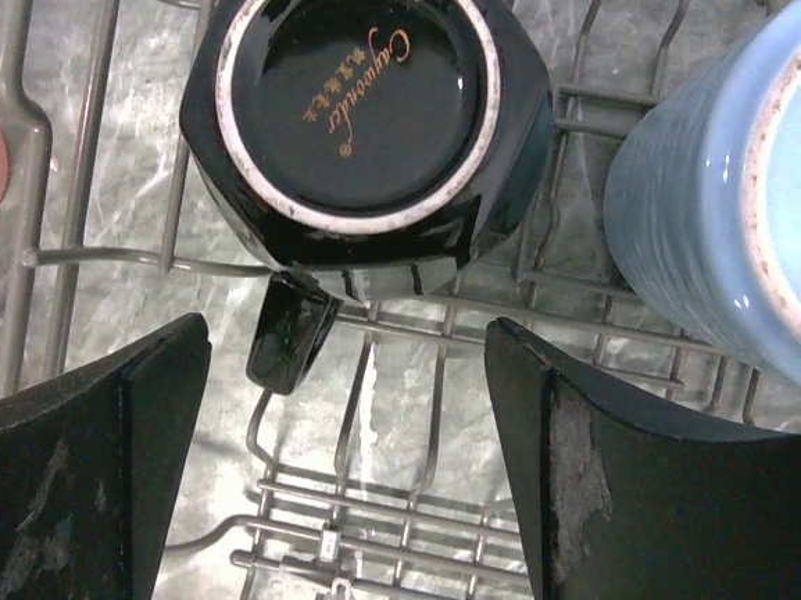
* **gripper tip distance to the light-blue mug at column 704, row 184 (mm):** 89
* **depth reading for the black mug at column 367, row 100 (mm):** 94
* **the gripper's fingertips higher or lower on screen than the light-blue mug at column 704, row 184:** lower
